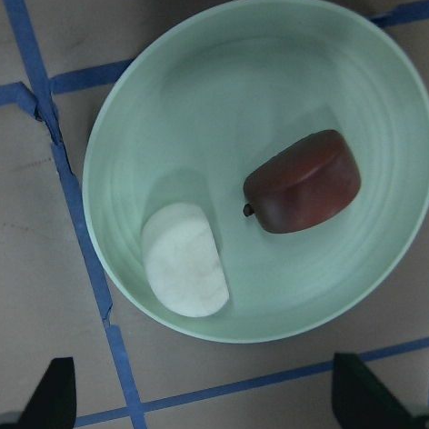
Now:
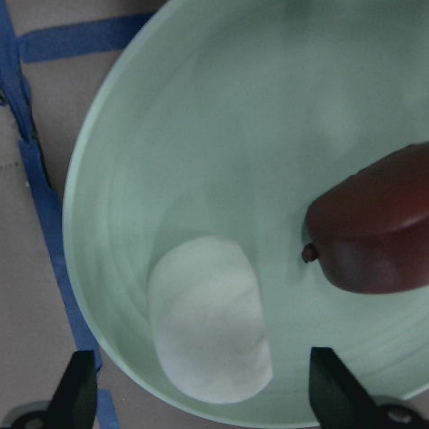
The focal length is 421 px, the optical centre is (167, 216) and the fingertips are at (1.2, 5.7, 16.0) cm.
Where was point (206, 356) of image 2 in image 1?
[179, 277]
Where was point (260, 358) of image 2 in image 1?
[217, 280]
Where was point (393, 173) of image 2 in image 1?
[295, 151]
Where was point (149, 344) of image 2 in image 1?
[145, 282]
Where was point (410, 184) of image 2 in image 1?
[303, 156]
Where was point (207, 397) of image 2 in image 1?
[184, 310]
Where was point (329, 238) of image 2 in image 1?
[255, 196]
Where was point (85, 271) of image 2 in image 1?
[98, 226]
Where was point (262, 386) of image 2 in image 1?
[222, 303]
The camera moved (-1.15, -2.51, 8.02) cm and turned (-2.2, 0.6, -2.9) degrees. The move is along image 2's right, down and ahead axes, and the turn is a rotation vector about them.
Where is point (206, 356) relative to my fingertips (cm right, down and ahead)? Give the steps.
Same point in image 1: (179, 277)
Lens distortion: small
With the camera's turn undone = (179, 277) rotated by (2.2, -0.6, 2.9) degrees = (172, 261)
Shift in y = 261 - 356 = -95 px
Pixels from centre = 261 - 216 = 45 px
Depth = (focal length · move down - pixels from centre · move ahead) / shift = (421 · (-2.51) - 45 · 8.02) / (-95) = (-1056.71 - 360.9) / (-95) = -1417.61 / (-95) = 14.9 cm
Right of the camera = (x - centre x) · depth / focal length = (206 - 167) · 14.9 / 421 = 1.4 cm
Down from the camera = (y - centre y) · depth / focal length = (356 - 216) · 14.9 / 421 = 5.0 cm
From the fingertips = (right, down, depth) - fingertips = (1.4, 5.0, 14.9) - (1.2, 5.7, 16.0) = (0.2, -0.7, -1.1) cm
Would closing now pinch that exact spot? yes
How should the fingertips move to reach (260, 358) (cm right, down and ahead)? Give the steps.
Same point in image 1: (217, 280)
Lens distortion: small
With the camera's turn undone = (217, 280) rotated by (2.2, -0.6, 2.9) degrees = (209, 266)
Shift in y = 266 - 358 = -92 px
Pixels from centre = 266 - 216 = 50 px
Depth = (focal length · move down - pixels from centre · move ahead) / shift = (421 · (-2.51) - 50 · 8.02) / (-92) = (-1056.71 - 401) / (-92) = -1457.71 / (-92) = 15.8 cm
Right of the camera = (x - centre x) · depth / focal length = (260 - 167) · 15.8 / 421 = 3.5 cm
Down from the camera = (y - centre y) · depth / focal length = (358 - 216) · 15.8 / 421 = 5.3 cm
From the fingertips = (right, down, depth) - fingertips = (3.5, 5.3, 15.8) - (1.2, 5.7, 16.0) = (2.3, -0.4, -0.2) cm
Would closing now pinch that exact spot? maybe
